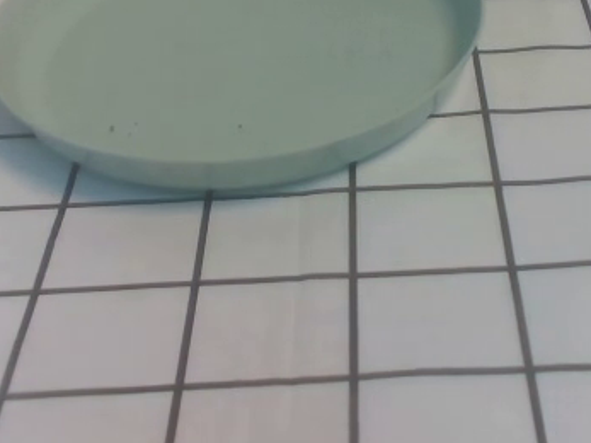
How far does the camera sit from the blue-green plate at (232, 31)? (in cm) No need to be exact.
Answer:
44 cm
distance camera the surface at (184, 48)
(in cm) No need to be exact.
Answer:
43 cm
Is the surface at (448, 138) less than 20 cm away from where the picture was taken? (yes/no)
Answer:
no
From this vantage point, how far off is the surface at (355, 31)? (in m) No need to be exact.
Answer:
0.43 m
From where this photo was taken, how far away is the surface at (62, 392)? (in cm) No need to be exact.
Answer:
31 cm
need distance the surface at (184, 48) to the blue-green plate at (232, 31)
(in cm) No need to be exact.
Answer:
2 cm
